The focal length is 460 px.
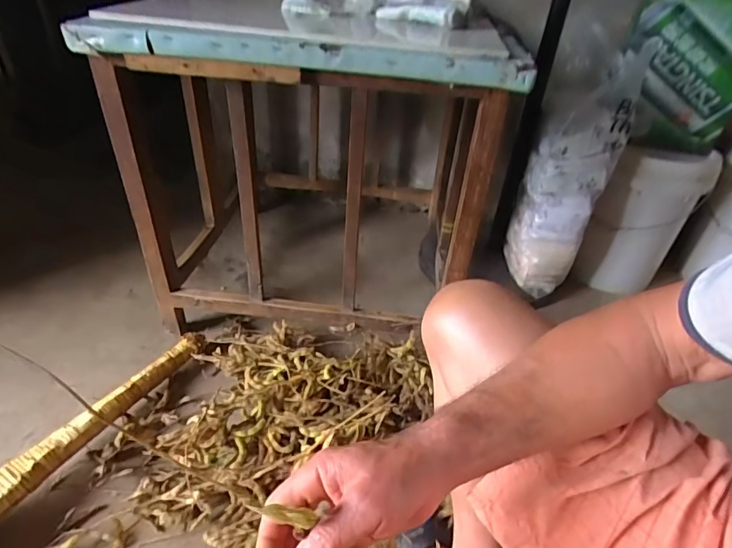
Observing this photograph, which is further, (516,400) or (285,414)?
(285,414)

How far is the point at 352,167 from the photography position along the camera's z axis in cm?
74.7

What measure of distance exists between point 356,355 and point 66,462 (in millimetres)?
516

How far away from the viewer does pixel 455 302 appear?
478 mm

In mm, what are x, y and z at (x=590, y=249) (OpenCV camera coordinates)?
(595, -65, 1226)

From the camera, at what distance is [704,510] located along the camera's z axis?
0.372 metres

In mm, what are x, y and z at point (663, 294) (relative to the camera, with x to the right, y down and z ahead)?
(242, 16, 376)

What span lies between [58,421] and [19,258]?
611 millimetres

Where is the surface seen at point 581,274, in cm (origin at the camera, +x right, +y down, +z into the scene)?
(58.7, 0.1, 126.1)

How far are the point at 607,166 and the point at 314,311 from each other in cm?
74.0

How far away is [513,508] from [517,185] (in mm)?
956

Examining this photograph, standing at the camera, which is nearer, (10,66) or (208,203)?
(208,203)

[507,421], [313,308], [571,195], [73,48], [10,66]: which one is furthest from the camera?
[10,66]

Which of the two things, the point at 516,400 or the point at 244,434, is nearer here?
the point at 516,400

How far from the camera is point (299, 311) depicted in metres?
0.955

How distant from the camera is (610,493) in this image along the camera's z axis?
1.300ft

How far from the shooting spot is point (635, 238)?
3.940 feet

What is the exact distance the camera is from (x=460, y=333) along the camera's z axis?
1.510 ft

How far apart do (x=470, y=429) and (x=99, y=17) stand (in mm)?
754

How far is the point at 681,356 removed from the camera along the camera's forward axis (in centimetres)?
36.2

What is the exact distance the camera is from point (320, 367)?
33.66 inches

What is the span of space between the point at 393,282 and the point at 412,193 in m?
0.393

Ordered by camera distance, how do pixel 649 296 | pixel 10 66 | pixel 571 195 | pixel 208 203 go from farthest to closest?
1. pixel 10 66
2. pixel 208 203
3. pixel 571 195
4. pixel 649 296
